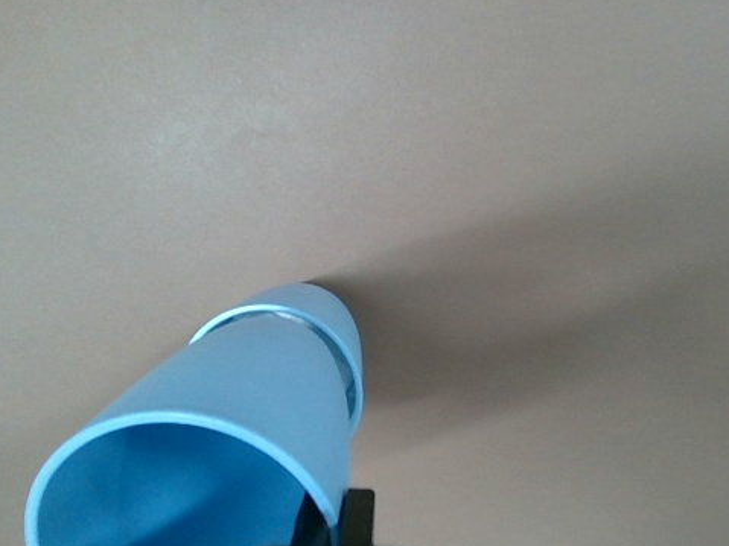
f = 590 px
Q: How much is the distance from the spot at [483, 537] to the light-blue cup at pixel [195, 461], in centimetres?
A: 23.8 centimetres
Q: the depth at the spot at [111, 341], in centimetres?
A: 35.9 centimetres
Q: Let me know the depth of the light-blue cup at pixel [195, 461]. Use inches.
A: 8.0 inches
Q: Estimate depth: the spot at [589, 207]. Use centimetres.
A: 32.8 centimetres
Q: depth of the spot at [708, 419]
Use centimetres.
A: 34.4 centimetres
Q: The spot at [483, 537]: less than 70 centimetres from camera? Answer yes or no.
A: Yes
